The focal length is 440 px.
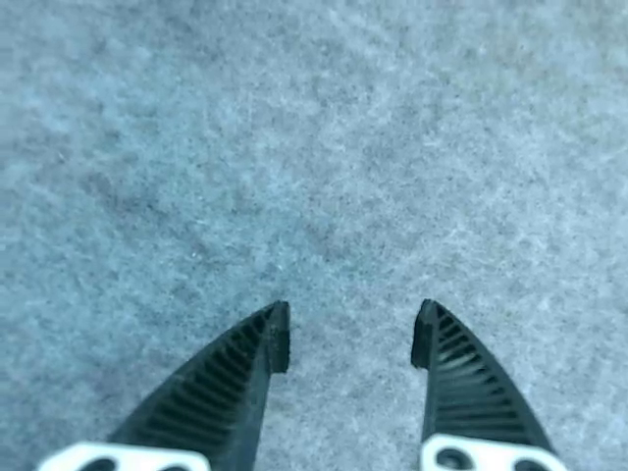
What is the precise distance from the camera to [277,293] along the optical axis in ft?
0.445

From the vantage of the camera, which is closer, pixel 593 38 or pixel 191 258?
pixel 191 258

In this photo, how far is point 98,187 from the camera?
13.2 centimetres

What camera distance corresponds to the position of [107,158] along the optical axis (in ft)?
0.436

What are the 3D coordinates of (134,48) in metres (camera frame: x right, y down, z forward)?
(-0.059, -0.058, 0.138)

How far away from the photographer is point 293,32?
14.5 centimetres

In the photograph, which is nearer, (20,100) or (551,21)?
(20,100)

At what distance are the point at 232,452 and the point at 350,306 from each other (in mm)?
67

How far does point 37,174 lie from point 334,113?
0.298 feet

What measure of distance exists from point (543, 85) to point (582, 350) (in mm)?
91

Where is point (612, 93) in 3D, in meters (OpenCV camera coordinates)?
(0.102, -0.051, 0.158)

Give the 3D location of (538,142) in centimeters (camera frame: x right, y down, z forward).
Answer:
(7.3, -3.2, 15.2)

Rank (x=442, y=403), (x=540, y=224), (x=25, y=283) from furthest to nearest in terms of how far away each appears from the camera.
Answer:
(x=540, y=224) → (x=25, y=283) → (x=442, y=403)

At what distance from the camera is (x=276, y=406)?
0.434 feet

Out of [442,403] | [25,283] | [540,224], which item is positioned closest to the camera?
[442,403]

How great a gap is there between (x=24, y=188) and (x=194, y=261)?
53 millimetres

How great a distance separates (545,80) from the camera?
15.5 cm

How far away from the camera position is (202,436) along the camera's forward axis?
8.0 centimetres

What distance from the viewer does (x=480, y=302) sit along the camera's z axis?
14.4 cm

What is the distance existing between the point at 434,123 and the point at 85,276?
0.388ft

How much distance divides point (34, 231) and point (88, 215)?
15 millimetres

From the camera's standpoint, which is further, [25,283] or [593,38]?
[593,38]

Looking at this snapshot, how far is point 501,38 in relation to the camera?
6.10 inches
